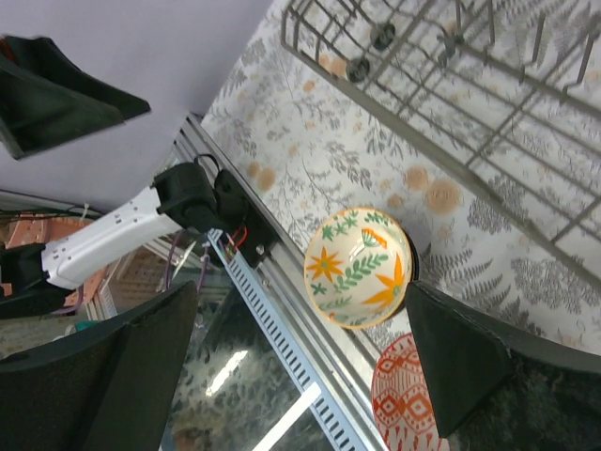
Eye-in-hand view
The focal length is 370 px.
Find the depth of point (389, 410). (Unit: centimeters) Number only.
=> 31.3
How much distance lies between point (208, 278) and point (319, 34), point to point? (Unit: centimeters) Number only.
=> 44.9
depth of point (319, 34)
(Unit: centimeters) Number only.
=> 57.3
